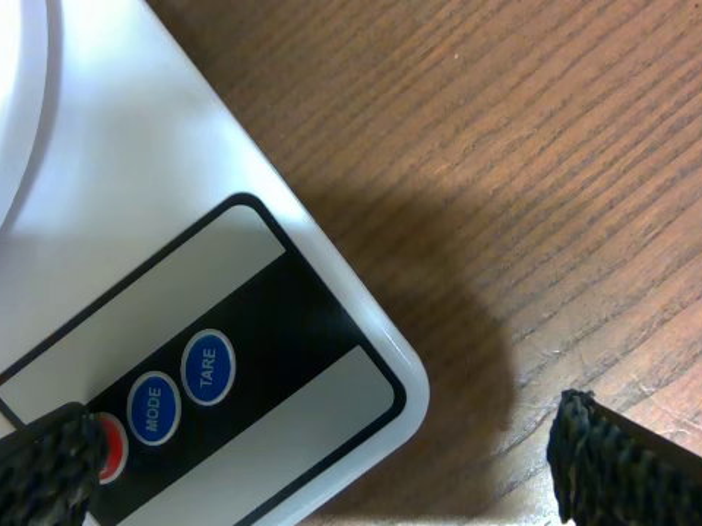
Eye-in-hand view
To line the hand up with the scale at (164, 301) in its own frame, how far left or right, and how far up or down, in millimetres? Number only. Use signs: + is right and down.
(-31, -24)
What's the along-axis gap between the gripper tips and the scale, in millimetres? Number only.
10
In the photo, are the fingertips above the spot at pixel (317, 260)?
no
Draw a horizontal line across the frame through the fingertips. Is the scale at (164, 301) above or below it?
above
